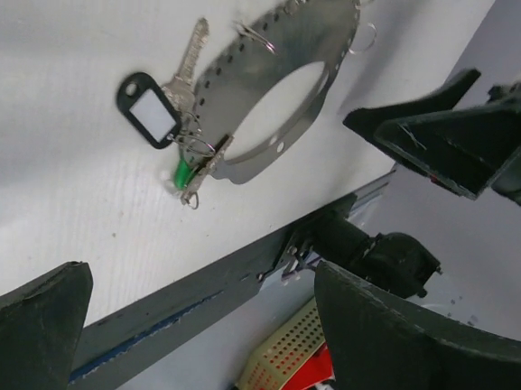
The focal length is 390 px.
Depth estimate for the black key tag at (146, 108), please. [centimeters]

19.1

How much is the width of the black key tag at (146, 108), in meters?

0.022

